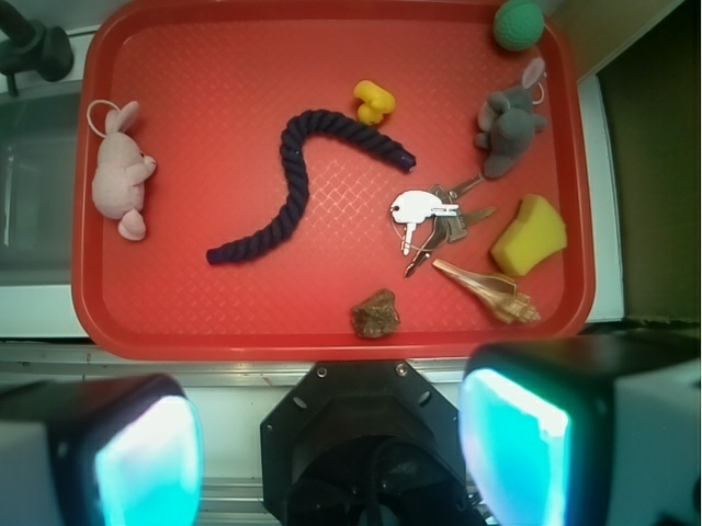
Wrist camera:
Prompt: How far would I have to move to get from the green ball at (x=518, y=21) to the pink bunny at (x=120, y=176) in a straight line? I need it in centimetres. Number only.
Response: 32.9

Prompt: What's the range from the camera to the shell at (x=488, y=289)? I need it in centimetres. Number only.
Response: 27.5

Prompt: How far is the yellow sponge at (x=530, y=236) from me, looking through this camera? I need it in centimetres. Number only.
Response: 26.8

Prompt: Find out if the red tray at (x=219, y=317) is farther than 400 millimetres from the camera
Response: No.

